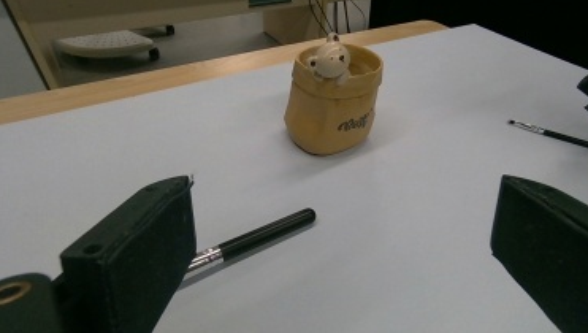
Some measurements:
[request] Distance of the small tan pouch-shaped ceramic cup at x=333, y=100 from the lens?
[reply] Roughly 28.0 centimetres.
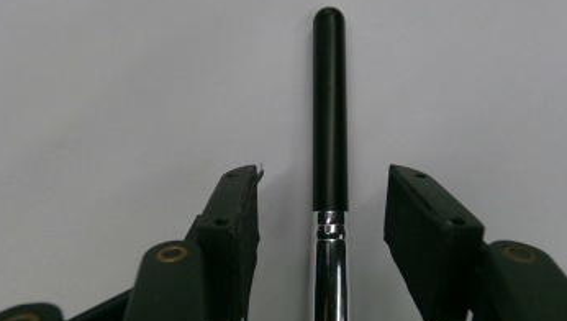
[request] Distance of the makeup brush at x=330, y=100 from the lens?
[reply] Roughly 12.0 centimetres.
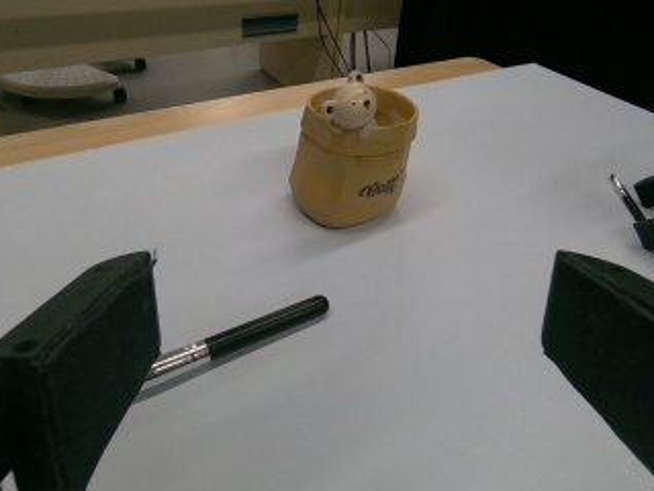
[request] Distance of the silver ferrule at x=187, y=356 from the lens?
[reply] Roughly 21.6 centimetres.
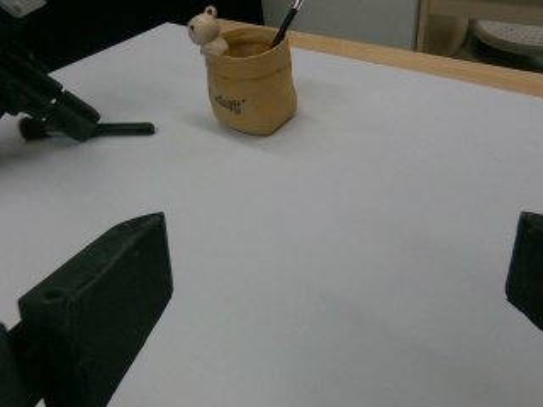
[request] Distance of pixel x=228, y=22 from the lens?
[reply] Roughly 65.5 centimetres.
